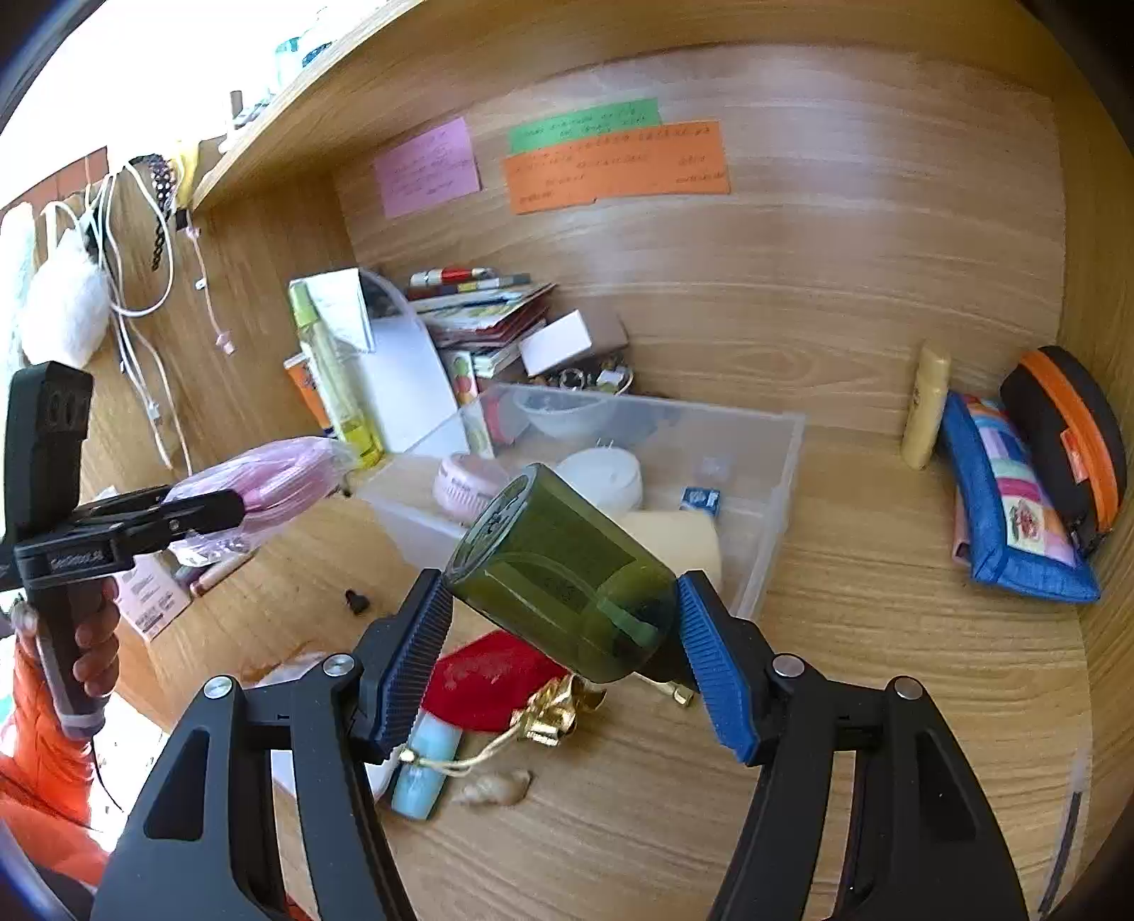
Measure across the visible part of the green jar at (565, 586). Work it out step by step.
Actual span ~ 3.5 cm
Edges: (522, 638), (616, 526)
Span in the image = sqrt((616 - 522)**2 + (638 - 526)**2) = 146 px
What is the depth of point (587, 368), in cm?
38.5
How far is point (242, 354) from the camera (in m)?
0.385
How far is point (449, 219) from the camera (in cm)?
41.0
